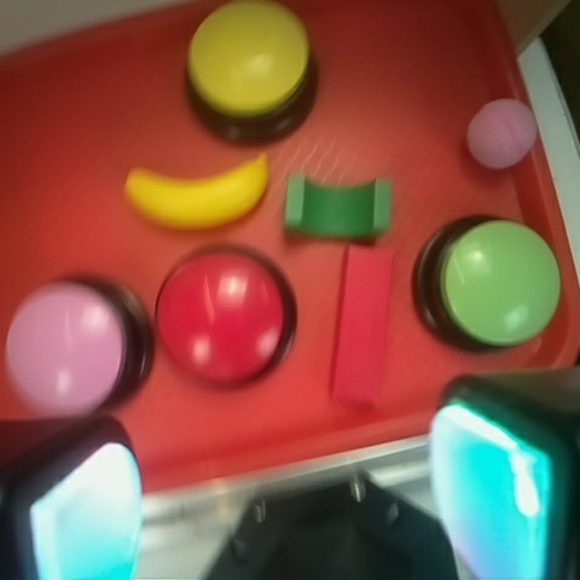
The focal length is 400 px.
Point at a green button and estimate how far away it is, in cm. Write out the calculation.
Pixel: (499, 277)
Edges: (457, 240), (544, 326)
Size in the image = sqrt((544 - 457)^2 + (326 - 240)^2) = 122 px
Real size ≈ 7.1 cm
Distance from the camera = focal length * real size / size in the image = 400 * 7.1 / 122 = 23.3 cm
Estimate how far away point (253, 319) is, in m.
0.233
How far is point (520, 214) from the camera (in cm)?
25.8
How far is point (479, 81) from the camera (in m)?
0.262
